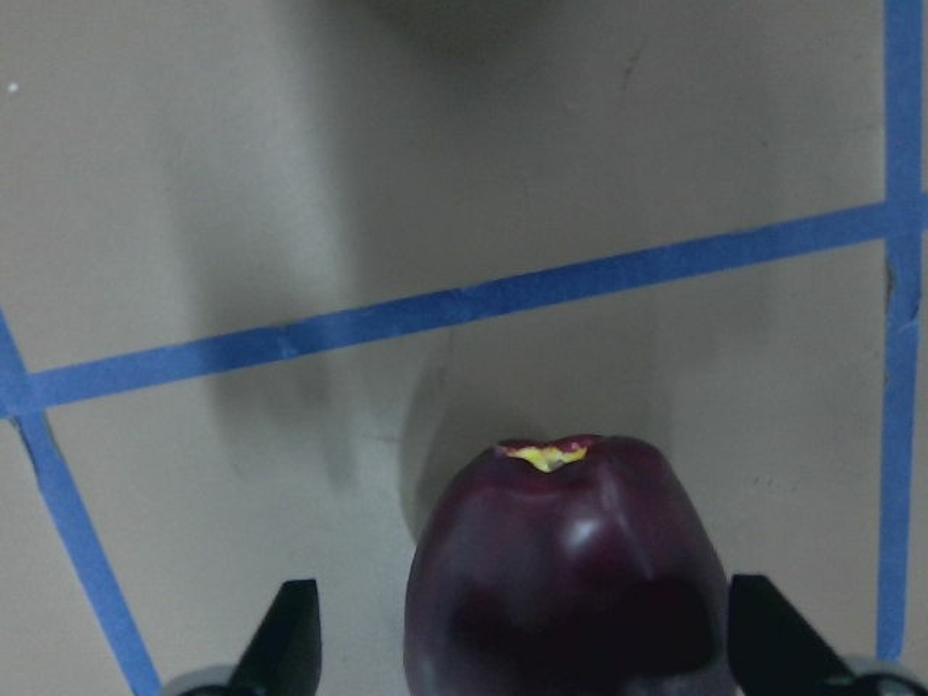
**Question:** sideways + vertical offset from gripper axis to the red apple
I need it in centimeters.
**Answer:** Correction is 1.0 cm right and 0.8 cm up.

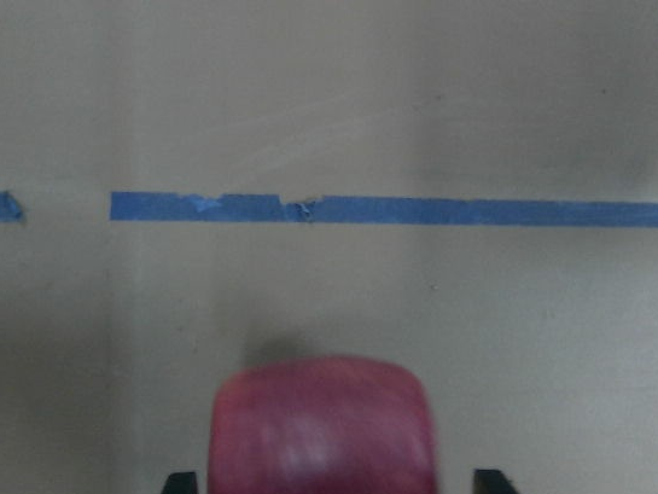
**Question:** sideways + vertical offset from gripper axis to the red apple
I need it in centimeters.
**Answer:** Correction is 0.4 cm left and 1.2 cm up.

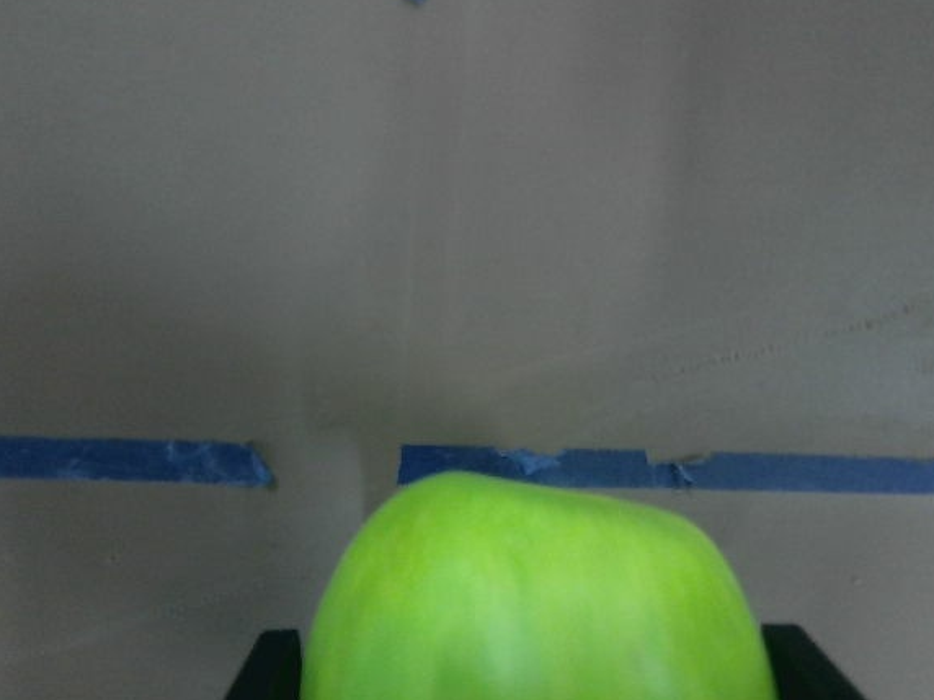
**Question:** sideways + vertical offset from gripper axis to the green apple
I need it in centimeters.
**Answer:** Correction is 0.5 cm left and 1.2 cm up.

